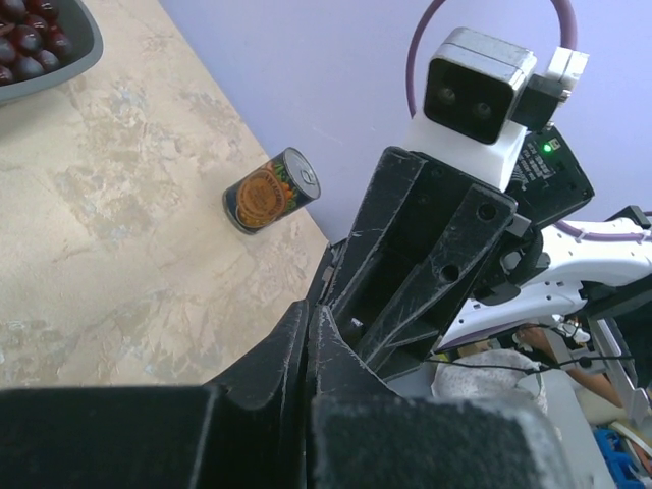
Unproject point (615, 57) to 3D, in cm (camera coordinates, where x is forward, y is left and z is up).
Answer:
(57.7, -41.7, 28.0)

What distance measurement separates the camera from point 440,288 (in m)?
0.178

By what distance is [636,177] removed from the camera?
0.650m

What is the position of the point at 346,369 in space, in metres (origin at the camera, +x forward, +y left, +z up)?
(0.086, -0.003, -0.026)

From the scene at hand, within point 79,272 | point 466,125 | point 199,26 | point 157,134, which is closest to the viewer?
point 466,125

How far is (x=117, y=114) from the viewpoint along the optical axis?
429mm

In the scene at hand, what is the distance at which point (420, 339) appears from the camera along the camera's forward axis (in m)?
0.203

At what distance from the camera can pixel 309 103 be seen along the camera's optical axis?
0.690m

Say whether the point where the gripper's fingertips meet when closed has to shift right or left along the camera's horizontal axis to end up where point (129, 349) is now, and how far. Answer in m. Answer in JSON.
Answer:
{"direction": "left", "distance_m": 0.158}

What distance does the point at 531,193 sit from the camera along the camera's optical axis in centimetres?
24.4

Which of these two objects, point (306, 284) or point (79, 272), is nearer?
point (79, 272)

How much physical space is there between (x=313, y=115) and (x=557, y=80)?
568 millimetres

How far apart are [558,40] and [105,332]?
0.685m

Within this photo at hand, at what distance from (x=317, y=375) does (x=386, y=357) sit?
0.416ft

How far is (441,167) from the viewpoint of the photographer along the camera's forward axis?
189mm

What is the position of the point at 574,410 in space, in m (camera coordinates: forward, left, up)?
(2.249, -1.384, -0.929)

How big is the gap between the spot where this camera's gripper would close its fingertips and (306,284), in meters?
0.468

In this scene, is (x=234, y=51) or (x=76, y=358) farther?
(x=234, y=51)

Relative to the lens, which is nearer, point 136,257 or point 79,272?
point 79,272

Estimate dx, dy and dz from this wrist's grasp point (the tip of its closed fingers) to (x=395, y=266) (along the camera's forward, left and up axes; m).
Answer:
(0.051, -0.040, 0.015)

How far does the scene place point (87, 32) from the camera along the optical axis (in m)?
0.357

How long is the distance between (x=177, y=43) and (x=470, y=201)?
1.942 feet

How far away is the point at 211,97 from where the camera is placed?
61.7 cm

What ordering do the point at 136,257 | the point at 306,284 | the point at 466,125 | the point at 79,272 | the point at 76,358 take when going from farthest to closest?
the point at 306,284, the point at 136,257, the point at 79,272, the point at 76,358, the point at 466,125

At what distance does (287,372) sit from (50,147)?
369 millimetres

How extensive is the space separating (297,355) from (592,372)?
922 millimetres

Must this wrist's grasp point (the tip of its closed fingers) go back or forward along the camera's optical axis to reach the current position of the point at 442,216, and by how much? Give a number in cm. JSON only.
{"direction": "forward", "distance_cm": 4.2}
